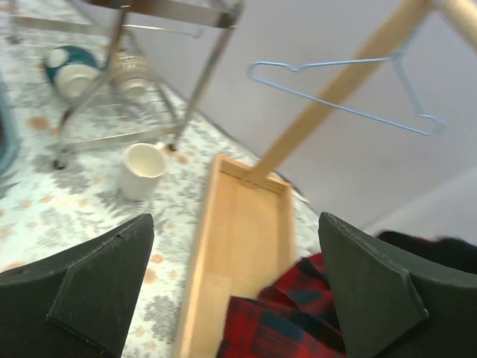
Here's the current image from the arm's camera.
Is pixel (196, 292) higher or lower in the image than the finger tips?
lower
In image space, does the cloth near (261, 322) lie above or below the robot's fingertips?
below
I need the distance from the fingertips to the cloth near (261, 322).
0.162 metres
